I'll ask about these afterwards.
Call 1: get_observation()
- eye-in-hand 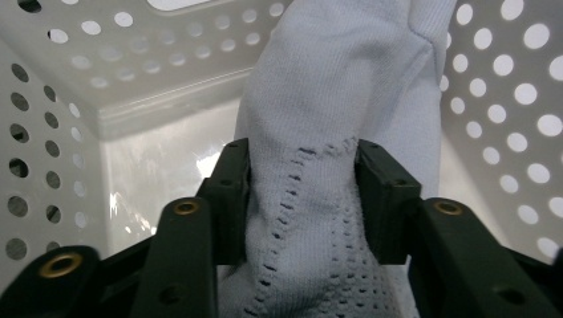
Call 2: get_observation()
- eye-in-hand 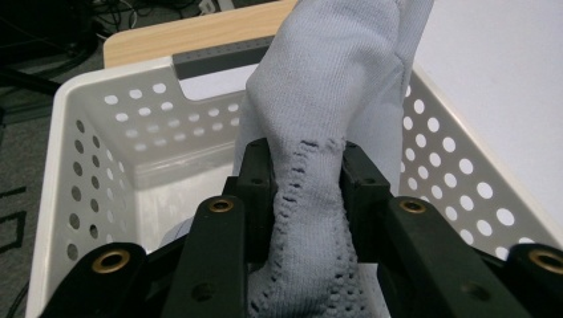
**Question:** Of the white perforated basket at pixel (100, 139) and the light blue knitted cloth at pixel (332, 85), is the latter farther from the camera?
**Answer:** No

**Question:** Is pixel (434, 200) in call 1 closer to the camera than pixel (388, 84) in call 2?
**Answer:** Yes

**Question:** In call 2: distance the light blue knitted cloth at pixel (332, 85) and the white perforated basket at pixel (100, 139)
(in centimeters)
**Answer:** 15.7cm

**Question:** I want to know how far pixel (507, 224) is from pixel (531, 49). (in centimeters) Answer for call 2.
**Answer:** 28.7cm

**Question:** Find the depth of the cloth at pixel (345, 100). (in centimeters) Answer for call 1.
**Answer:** 9.6cm

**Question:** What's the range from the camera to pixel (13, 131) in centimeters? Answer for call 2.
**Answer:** 102.4cm

